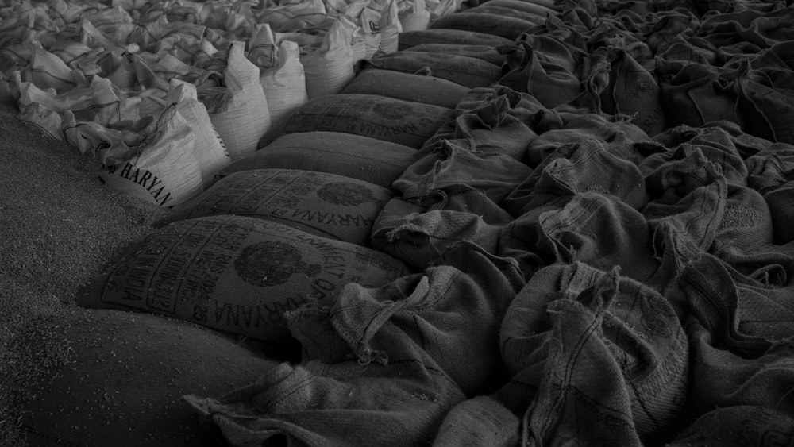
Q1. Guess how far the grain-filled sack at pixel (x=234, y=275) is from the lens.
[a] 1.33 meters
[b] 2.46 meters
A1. [b] 2.46 meters

